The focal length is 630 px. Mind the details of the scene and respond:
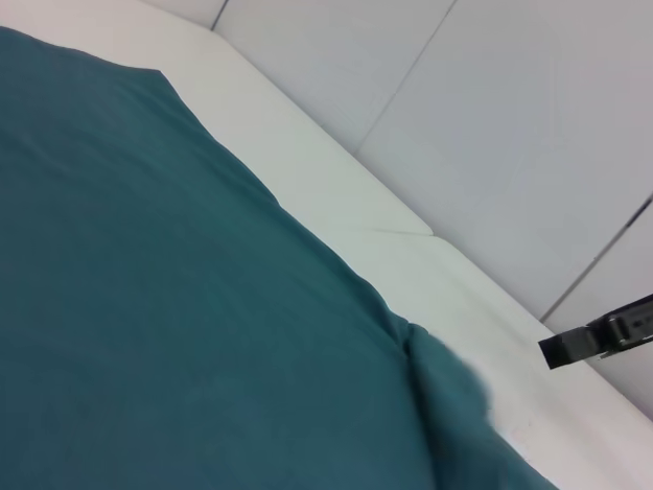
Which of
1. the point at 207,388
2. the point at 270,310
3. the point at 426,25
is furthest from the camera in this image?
the point at 426,25

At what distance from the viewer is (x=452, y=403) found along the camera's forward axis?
48.5 cm

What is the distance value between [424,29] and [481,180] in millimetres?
240

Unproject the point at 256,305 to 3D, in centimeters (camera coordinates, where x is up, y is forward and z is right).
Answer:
(-4.4, 45.5, -5.0)

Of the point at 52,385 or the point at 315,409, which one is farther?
the point at 315,409

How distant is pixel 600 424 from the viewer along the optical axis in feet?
2.162

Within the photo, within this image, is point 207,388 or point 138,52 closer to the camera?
point 207,388

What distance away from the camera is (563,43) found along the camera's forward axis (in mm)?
834

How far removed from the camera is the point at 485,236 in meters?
0.904

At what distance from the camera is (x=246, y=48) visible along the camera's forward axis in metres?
1.143

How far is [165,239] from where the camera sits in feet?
1.501

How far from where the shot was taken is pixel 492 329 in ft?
2.342

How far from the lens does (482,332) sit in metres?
0.683

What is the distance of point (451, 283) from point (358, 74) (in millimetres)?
414

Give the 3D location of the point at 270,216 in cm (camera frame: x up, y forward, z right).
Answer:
(2.7, 60.4, -5.4)

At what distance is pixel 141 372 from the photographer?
33.2cm

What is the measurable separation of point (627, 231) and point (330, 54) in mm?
528

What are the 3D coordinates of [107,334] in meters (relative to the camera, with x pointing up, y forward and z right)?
(-0.048, 0.340, -0.117)

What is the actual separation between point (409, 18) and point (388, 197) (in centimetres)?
27.3

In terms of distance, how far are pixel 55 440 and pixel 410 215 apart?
0.702 m

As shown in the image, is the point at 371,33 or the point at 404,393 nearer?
the point at 404,393

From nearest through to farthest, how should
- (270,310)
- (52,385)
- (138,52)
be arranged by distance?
(52,385) < (270,310) < (138,52)
